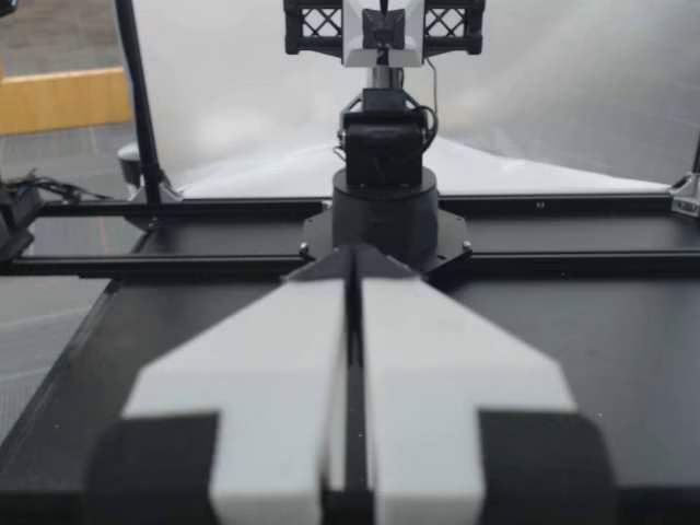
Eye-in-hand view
Query: At what distance from the camera does the surface at (x=471, y=127) appear in mm?
Result: 1246 mm
Query: Which object, the surface at (x=506, y=74) or the surface at (x=444, y=45), has more distance to the camera?
Result: the surface at (x=506, y=74)
Query: The surface at (x=654, y=72) to the surface at (x=471, y=127), how far in mm?
Result: 310 mm
Query: Which one is closer to the lens, the surface at (x=556, y=275) or the surface at (x=571, y=106), in this image?
Result: the surface at (x=556, y=275)
Query: what is distance of the surface at (x=654, y=72) to the camera
I need it in mm.
Result: 1069 mm
Query: Let me know the depth of the surface at (x=503, y=291). I need it in mm.
Result: 765 mm
Query: I'm wondering how far the surface at (x=444, y=45) is from the surface at (x=506, y=74). I need it in mm.
Result: 583 mm
Query: How far apart, point to point, are the surface at (x=556, y=275) and the surface at (x=571, y=106) in mm?
Result: 472 mm
